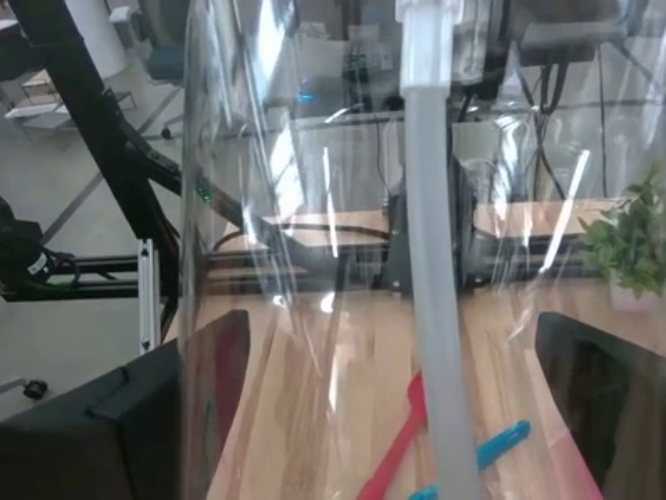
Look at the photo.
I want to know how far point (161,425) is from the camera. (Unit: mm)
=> About 68 mm
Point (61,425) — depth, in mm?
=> About 56 mm
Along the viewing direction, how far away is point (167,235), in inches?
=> About 23.9 in
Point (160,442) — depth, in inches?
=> About 2.7 in
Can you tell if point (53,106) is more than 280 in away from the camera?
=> No
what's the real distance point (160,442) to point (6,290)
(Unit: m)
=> About 0.755 m
